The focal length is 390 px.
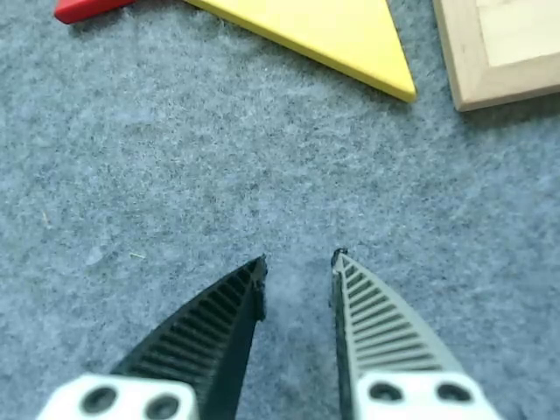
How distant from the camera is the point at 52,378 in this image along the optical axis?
5.84 inches

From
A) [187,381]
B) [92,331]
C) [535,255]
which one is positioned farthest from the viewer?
[92,331]

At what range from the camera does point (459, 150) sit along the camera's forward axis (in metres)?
0.125

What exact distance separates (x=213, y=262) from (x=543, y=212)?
0.106m

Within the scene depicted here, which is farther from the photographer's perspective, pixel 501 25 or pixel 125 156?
pixel 125 156

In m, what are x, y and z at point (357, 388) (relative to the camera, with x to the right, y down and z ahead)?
(0.014, 0.032, 0.072)

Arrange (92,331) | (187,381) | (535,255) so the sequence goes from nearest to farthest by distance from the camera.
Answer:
1. (187,381)
2. (535,255)
3. (92,331)

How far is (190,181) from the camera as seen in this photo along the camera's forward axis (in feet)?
0.463

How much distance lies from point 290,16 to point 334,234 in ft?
0.235

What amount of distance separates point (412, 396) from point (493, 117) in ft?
0.302

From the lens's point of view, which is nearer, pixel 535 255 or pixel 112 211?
pixel 535 255

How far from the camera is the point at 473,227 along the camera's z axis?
0.123 metres

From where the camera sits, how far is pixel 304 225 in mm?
133

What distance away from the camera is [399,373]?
75mm

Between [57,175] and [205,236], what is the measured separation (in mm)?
64

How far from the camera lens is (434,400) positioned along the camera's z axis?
6.9cm

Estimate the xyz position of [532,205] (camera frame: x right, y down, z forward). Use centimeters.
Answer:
(7.7, -0.2, 12.0)

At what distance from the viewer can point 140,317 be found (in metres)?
0.143

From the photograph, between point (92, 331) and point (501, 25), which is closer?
point (501, 25)

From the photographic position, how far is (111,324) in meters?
0.145

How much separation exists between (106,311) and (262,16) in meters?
0.117

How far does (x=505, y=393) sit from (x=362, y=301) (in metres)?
0.060

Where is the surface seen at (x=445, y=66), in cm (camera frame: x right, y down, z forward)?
(5.3, -4.6, 12.7)
